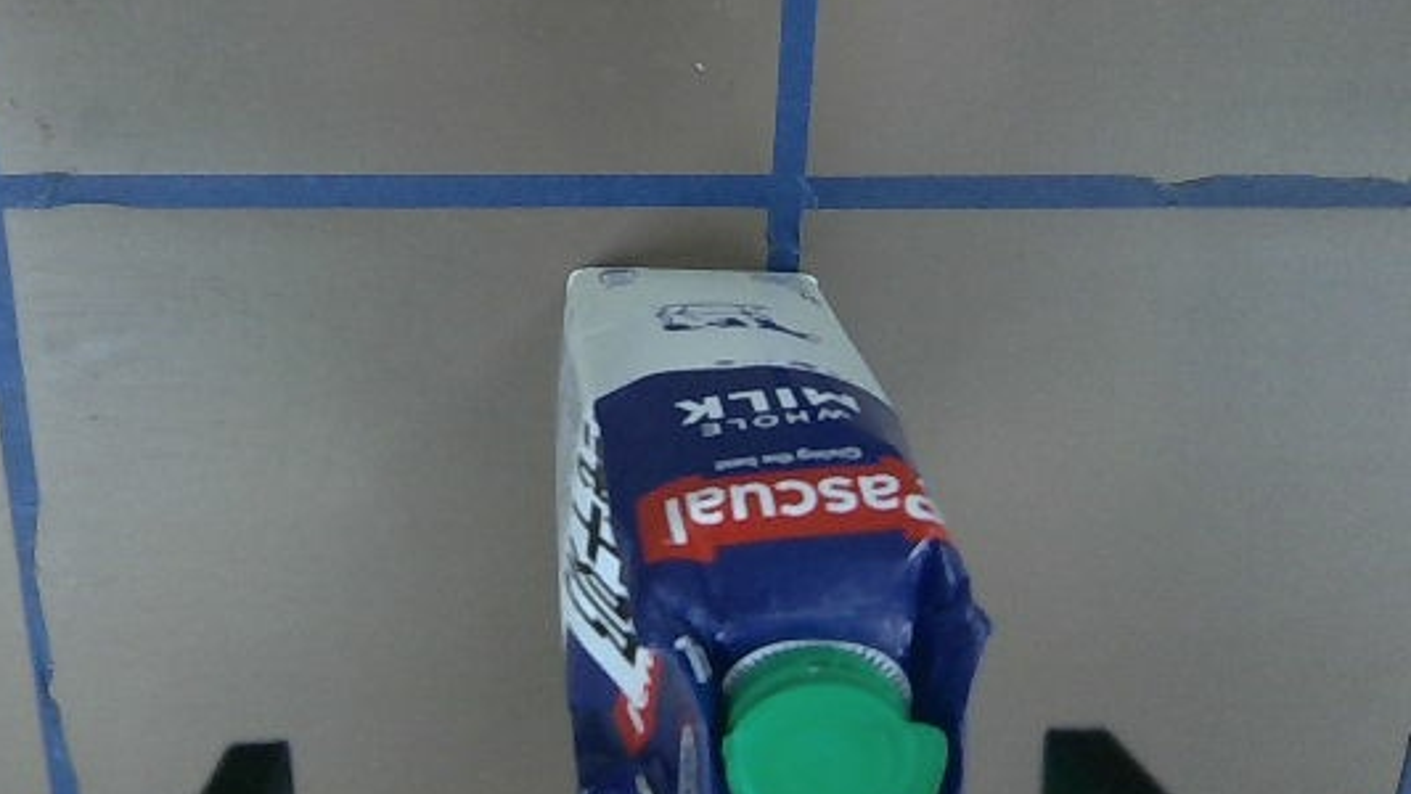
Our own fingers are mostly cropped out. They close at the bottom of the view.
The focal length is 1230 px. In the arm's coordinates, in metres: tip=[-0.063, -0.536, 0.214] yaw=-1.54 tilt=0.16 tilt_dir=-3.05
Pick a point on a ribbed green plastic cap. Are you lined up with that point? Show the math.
Ribbed green plastic cap: pixel (824, 752)
Spot straight below the gripper: (638, 596)
Offset right in the picture ≈ 0.029 m
Offset up in the picture ≈ -0.023 m
Picture right, in the arm's axes = (cos(yaw), sin(yaw)) = (cos(-1.54), sin(-1.54)) = (0.031, -1.000)
Picture up, in the arm's axes = (-sin(yaw), cos(yaw)) = (1.000, 0.031)
Move = offset right × picture right + offset up × picture up = 0.029 × (0.031, -1.000) + (-0.023) × (1.000, 0.031) = (-0.022, -0.030) m
New position = tip + move = (-0.063, -0.536) + (-0.022, -0.030) = (-0.085, -0.566) m
Distance to move = √((-0.022)² + (-0.030)²) = 0.037 m
Lined up (within 0.02 m)? 0.037 ≥ 0.02, so no
